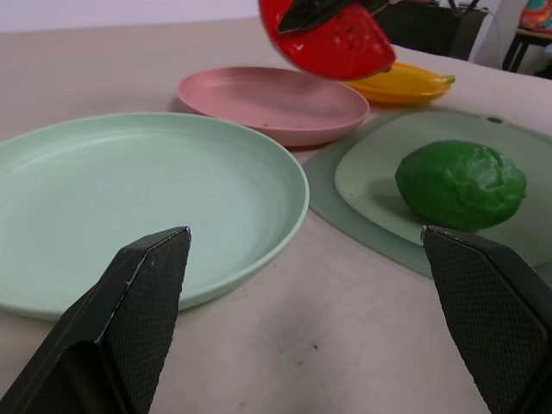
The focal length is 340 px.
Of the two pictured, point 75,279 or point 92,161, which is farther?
point 92,161

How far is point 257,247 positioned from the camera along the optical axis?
17.9cm

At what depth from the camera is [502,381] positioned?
0.220 feet

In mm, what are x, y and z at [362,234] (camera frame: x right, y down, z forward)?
(52, 15, 204)

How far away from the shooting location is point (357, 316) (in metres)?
0.16

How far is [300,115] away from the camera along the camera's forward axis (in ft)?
1.14

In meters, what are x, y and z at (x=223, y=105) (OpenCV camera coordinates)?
(-0.053, -0.105, 0.345)

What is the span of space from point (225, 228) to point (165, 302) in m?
0.11

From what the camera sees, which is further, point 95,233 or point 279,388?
point 95,233

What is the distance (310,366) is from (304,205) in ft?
0.26

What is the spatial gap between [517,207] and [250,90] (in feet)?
0.96

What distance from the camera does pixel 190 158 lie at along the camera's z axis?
0.25 meters

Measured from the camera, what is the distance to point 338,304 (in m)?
0.16

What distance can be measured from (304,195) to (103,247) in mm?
109

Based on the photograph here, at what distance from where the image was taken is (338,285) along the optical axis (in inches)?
6.76

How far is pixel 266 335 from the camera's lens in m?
0.14

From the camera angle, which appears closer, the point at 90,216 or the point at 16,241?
the point at 16,241

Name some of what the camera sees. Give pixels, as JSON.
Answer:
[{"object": "banana", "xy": [405, 79]}]
